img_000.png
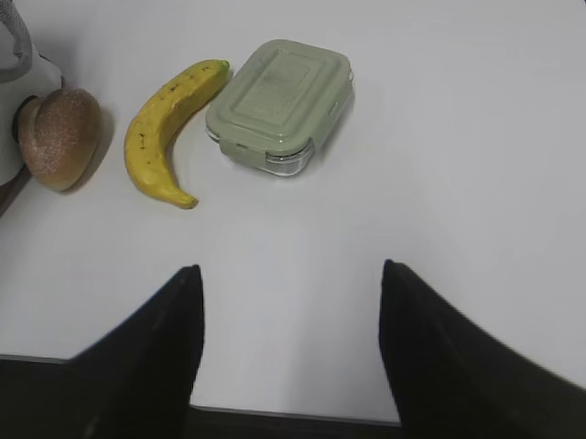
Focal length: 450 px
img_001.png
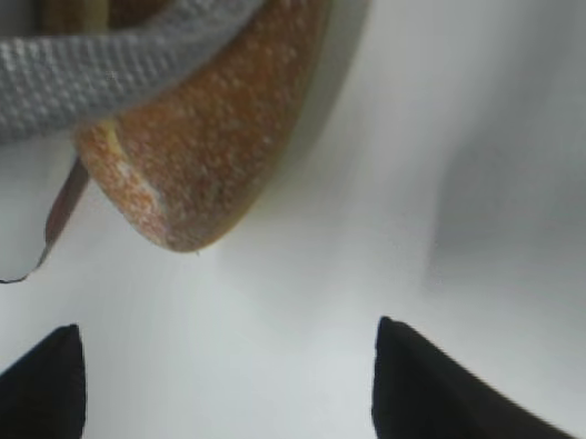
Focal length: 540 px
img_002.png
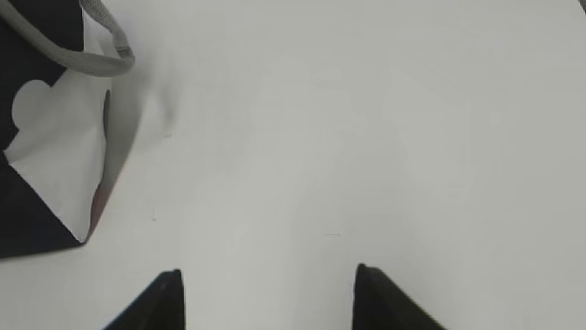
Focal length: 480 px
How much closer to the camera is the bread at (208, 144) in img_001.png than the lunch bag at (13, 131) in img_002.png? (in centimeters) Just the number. 22.6
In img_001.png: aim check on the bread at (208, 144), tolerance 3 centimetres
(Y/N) N
